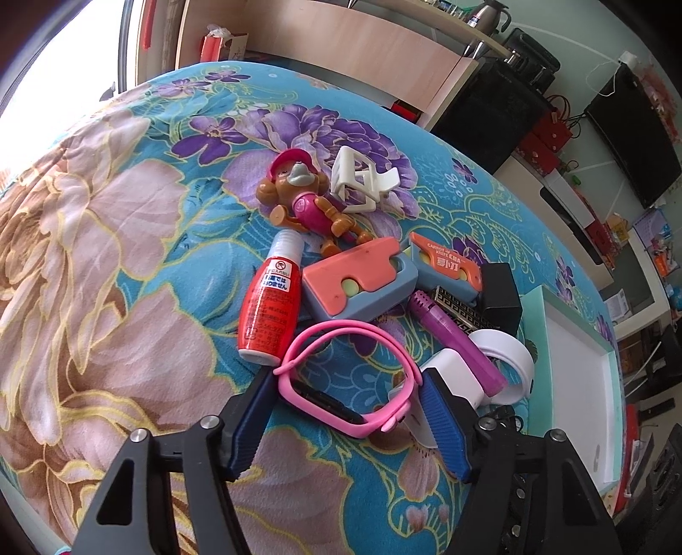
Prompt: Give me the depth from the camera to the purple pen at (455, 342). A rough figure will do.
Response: 14cm

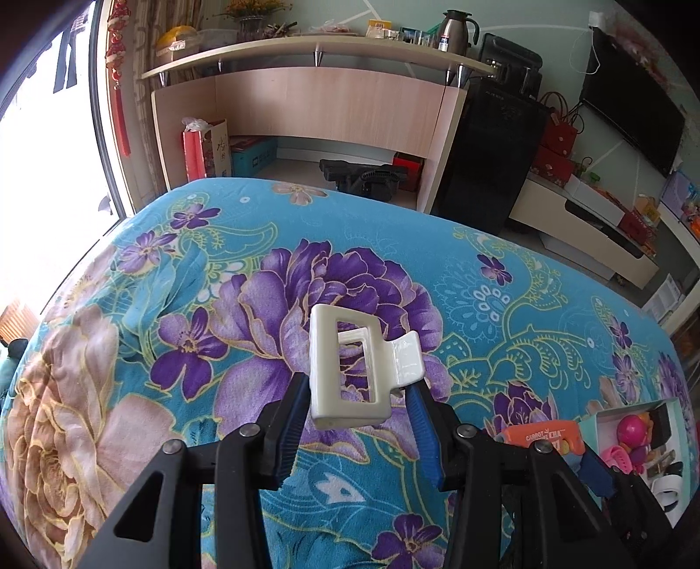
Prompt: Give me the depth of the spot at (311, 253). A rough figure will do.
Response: 26cm

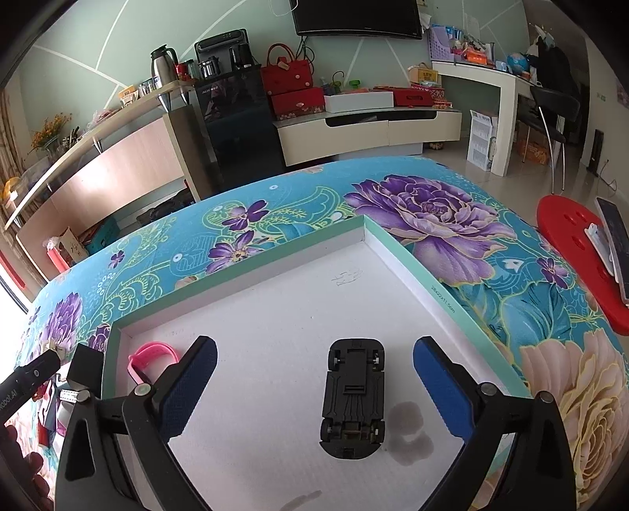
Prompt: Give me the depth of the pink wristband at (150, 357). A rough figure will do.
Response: 18cm

